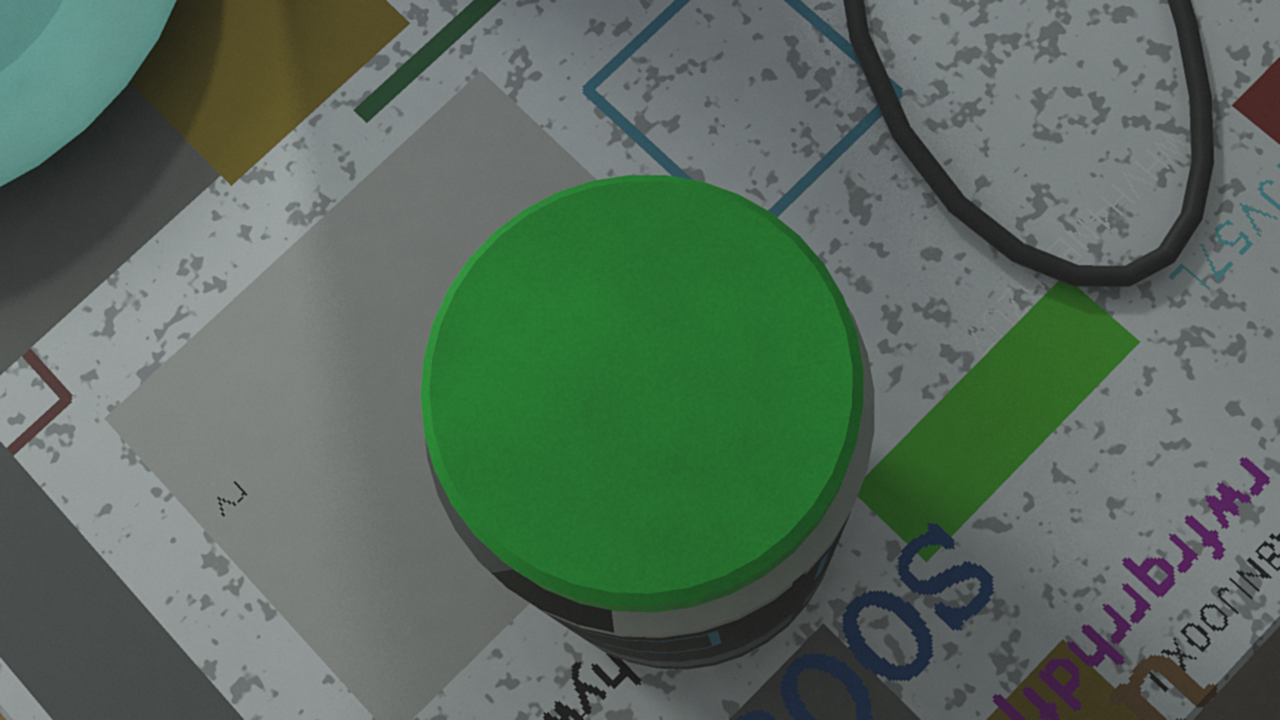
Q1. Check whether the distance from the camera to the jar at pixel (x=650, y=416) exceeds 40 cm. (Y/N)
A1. N.

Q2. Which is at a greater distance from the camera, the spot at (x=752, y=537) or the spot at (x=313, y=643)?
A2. The spot at (x=313, y=643).

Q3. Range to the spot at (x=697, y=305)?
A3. 26.2 cm.

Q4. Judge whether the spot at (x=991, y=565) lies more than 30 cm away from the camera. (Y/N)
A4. Y.

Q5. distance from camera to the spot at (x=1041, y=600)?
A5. 39.0 cm.

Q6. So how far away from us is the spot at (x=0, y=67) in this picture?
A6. 44.4 cm.

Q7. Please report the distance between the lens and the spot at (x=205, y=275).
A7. 42.8 cm.

